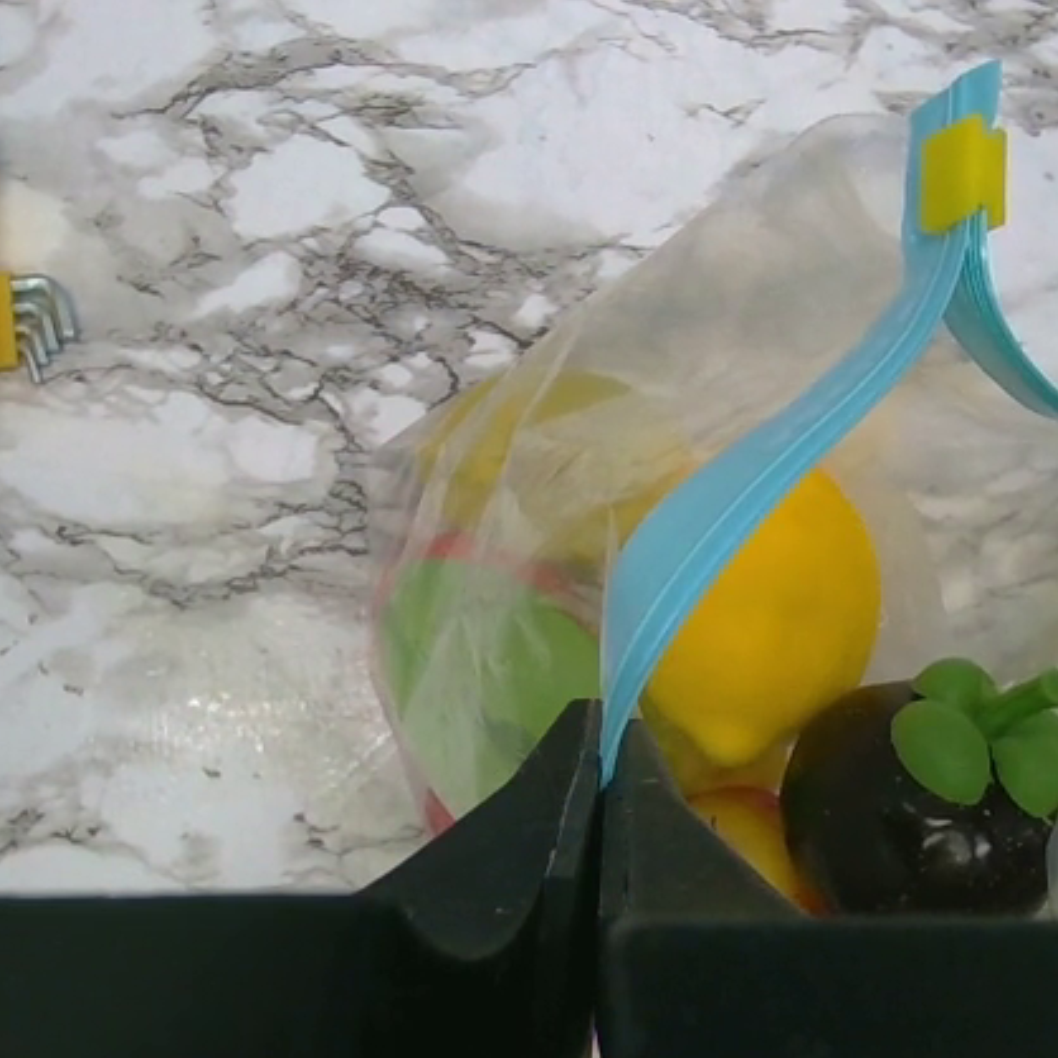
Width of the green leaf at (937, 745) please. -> Around 0.9 in.
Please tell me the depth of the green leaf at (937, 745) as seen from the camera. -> Around 8.1 in.
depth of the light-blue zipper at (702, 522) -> Around 4.8 in.
